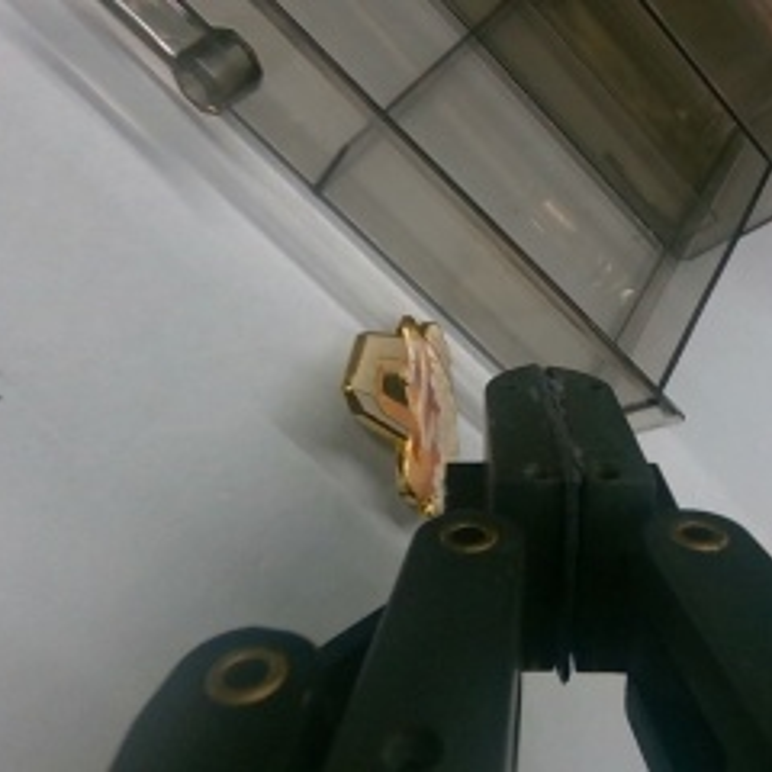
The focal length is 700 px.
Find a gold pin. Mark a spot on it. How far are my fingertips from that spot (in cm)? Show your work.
Where the fingertips would meet: pixel (536, 439), depth ≈ 11.2 cm
Gold pin: pixel (400, 387), depth ≈ 12.8 cm
Forward = object depth − fingertip depth = 12.8 − 11.2 = 1.6 cm
Right of the fingertips ≈ -2.3 cm
Down from the fingertips ≈ -0.8 cm
Straight-line distance = √(forward² + right² + down²) = √(1.6² + (-2.3)² + (-0.8)²) = 2.9 cm
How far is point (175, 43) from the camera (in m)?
0.113
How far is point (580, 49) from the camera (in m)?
0.192
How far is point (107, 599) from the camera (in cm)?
10.2
